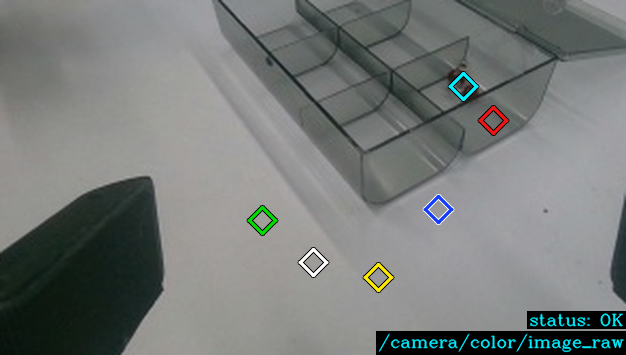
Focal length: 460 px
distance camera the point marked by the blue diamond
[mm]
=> About 228 mm
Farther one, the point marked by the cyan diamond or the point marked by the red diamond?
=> The point marked by the cyan diamond
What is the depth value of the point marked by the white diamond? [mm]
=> About 214 mm
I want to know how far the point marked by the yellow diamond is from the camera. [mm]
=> About 206 mm
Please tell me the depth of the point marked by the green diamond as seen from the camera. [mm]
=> About 232 mm
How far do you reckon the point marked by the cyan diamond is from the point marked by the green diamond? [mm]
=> About 151 mm
